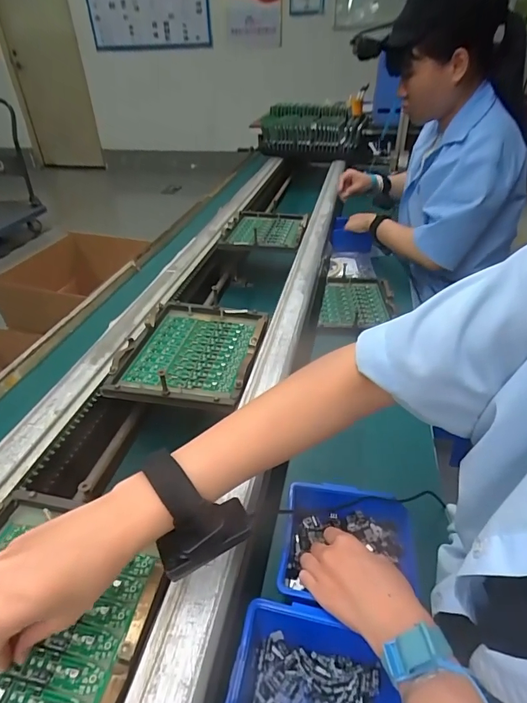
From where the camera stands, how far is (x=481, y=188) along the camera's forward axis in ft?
2.61

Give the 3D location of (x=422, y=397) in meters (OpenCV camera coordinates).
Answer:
(0.112, 0.032, 0.289)

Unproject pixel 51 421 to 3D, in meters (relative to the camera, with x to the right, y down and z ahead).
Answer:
(-0.243, 0.080, 0.471)

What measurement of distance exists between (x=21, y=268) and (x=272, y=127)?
3.674 feet

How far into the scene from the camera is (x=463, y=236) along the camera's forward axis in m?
0.82

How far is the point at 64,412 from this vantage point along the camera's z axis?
48.3 centimetres

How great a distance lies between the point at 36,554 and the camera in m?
0.26

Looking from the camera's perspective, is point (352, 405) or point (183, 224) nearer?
point (352, 405)

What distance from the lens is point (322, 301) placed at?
91.7 centimetres

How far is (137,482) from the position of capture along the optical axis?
29.4cm

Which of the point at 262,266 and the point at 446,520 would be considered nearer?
the point at 446,520

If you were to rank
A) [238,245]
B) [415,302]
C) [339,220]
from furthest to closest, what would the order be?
[339,220] → [415,302] → [238,245]

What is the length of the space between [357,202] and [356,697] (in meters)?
1.07

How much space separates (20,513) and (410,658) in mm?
352

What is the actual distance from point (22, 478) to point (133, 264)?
0.63 m

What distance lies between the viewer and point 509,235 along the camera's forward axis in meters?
0.93

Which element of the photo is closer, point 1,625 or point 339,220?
point 1,625

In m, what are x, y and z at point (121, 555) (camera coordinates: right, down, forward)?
(-0.092, 0.133, 0.269)

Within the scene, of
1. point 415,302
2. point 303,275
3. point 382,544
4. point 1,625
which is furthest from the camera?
point 415,302

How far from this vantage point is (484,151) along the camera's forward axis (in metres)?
0.79

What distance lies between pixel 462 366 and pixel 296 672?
1.016ft

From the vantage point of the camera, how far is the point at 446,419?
0.31m

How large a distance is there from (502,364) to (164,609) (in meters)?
0.30
